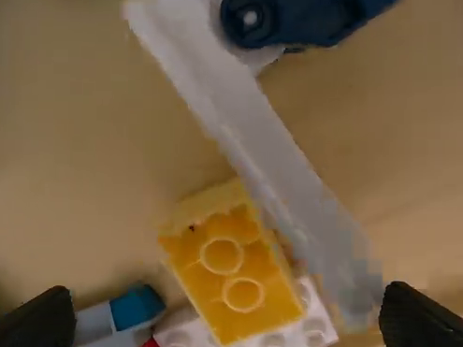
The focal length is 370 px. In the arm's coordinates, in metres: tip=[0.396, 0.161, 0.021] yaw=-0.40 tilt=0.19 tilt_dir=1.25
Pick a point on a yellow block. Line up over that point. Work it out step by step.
Yellow block: at (229, 265)
Going straight down, the gripper lands at: (228, 264)
Offset right in the image: about 0.000 m
Offset up in the image: about -0.001 m
Image right, in the arm's axes = (cos(yaw), sin(yaw)) = (cos(-0.40), sin(-0.40)) = (0.921, -0.389)
Image up, in the arm's axes = (-sin(yaw), cos(yaw)) = (0.389, 0.921)
Move = offset right * image right + offset up * image up = 0.000 * (0.921, -0.389) + (-0.001) * (0.389, 0.921) = (0.000, -0.001) m
Goal = tip + move = (0.396, 0.161) + (0.000, -0.001) = (0.396, 0.160) m
Length of the move = sqrt(0.000^2 + (-0.001)^2) = 0.001 m
Lined up before moving (within 0.02 m)? 0.001 < 0.02, so yes
